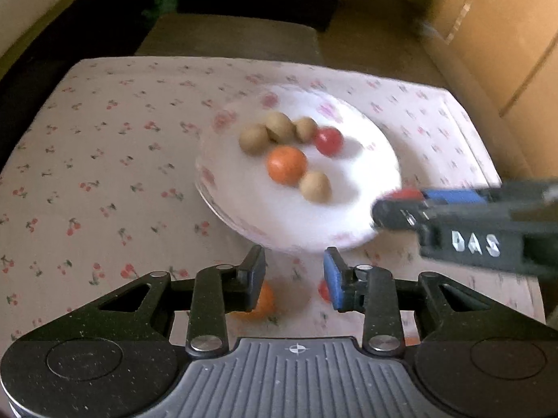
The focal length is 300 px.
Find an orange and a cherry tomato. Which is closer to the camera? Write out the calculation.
Orange: pixel (285, 161), depth ~ 24.6 cm
Cherry tomato: pixel (328, 140), depth ~ 27.6 cm
Compare the depths: 24.6 < 27.6
Closer: orange
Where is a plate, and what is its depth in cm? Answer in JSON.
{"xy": [272, 214], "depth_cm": 24.4}
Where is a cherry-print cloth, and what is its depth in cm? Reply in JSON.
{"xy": [95, 201], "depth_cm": 21.5}
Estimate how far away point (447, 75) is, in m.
0.991
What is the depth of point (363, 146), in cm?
29.5
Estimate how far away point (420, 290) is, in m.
0.091
